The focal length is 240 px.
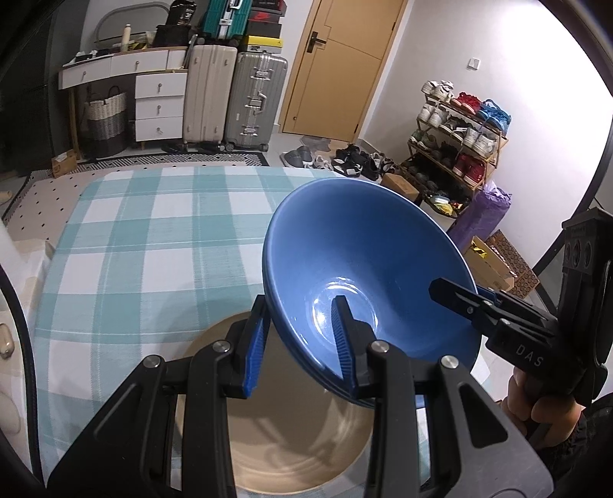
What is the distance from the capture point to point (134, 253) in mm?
358

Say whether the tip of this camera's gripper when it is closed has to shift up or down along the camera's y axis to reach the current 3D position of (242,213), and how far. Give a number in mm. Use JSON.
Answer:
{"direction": "up", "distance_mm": 91}

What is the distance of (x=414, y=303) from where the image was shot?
0.624 feet

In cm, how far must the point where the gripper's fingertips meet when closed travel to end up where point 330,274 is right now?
7.5

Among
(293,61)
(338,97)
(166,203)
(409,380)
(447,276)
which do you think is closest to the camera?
(409,380)

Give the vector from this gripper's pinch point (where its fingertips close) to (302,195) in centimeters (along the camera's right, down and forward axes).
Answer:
(0.2, -6.6, 4.0)

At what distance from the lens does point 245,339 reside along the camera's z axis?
0.09 m

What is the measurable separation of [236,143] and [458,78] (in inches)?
91.67

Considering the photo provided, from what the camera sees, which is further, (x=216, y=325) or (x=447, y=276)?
(x=216, y=325)

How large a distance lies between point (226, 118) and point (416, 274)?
6.169ft

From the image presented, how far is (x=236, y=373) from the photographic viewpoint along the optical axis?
7.1 cm

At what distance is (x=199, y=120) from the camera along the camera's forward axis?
1539 mm

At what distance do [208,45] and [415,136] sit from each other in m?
1.92

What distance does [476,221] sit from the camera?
140.5 centimetres

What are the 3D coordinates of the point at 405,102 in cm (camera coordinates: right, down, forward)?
(125.6, -161.5, 225.8)

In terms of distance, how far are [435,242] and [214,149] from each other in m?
1.99

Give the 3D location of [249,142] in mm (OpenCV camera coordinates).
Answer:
(-424, -809, 1846)

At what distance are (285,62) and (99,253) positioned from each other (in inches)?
69.52

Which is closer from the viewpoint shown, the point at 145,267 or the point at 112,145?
the point at 145,267

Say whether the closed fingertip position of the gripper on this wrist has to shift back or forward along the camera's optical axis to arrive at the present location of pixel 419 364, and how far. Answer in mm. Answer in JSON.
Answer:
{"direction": "back", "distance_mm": 61}

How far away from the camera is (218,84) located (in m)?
1.39

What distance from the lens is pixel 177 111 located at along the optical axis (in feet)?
4.68

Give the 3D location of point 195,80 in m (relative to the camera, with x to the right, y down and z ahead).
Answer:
(-0.761, -1.152, 1.305)

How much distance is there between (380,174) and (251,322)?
8.033ft

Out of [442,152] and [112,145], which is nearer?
[112,145]

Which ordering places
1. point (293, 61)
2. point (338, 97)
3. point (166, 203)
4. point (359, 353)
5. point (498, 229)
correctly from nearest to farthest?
1. point (359, 353)
2. point (166, 203)
3. point (498, 229)
4. point (293, 61)
5. point (338, 97)

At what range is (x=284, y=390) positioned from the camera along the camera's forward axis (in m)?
0.26
